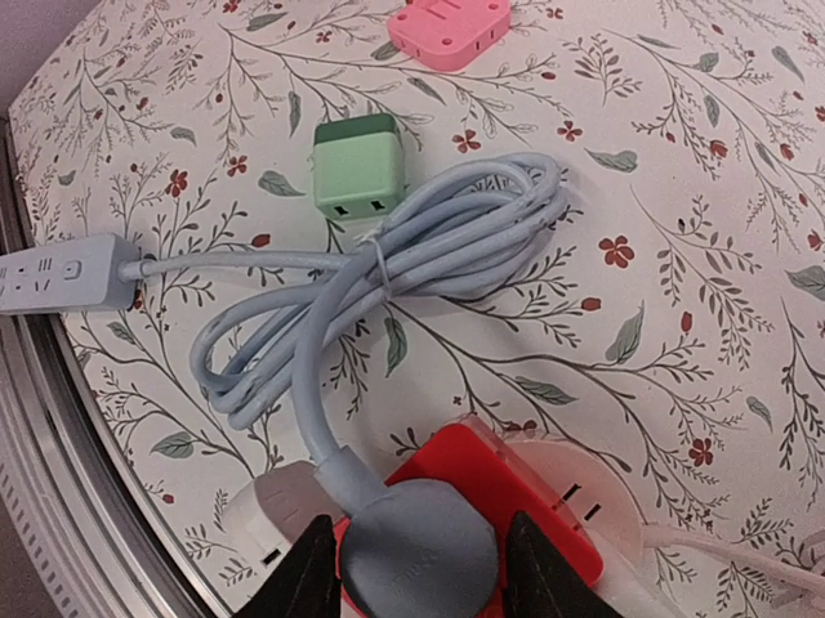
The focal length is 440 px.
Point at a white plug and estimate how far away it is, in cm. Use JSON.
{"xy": [67, 276], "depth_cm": 21.1}
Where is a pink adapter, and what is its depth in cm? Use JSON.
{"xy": [442, 32], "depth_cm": 21.2}
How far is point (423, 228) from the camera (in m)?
0.182
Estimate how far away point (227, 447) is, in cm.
20.6
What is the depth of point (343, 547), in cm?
8.5
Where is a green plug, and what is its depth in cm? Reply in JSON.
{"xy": [356, 153], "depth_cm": 19.3}
